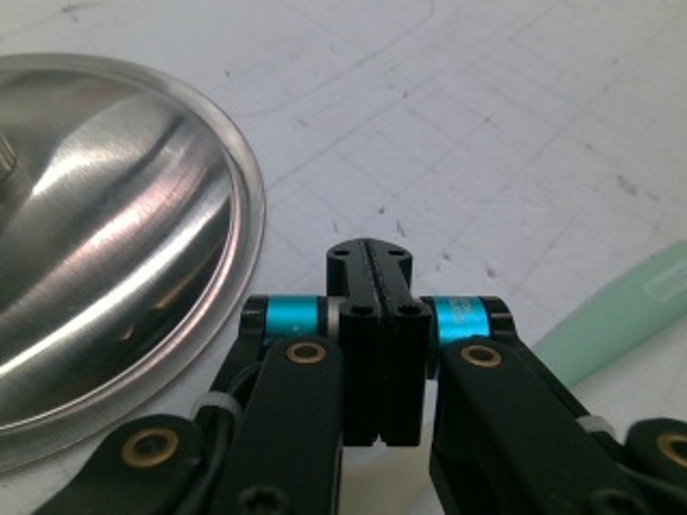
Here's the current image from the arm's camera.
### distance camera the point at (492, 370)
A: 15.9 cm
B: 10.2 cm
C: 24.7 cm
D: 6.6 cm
D

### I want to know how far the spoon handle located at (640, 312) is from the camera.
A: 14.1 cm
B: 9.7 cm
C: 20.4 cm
A

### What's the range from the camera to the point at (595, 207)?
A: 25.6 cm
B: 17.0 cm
B

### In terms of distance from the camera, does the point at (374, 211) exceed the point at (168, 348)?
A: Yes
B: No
A

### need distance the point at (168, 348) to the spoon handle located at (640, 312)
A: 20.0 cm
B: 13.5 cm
B

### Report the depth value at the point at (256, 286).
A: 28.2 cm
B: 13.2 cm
B

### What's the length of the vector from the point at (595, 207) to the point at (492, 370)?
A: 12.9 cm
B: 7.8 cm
A

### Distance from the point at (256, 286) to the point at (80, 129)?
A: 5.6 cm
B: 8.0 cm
B

